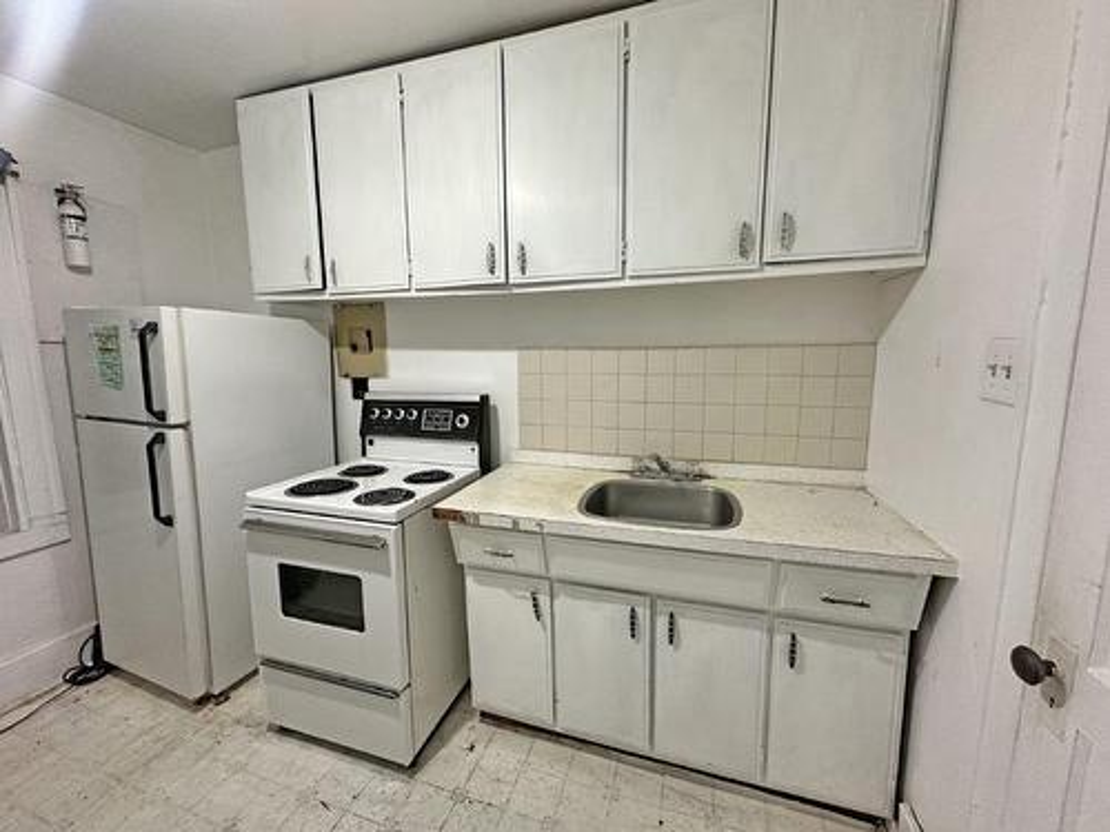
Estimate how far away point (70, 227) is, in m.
2.010
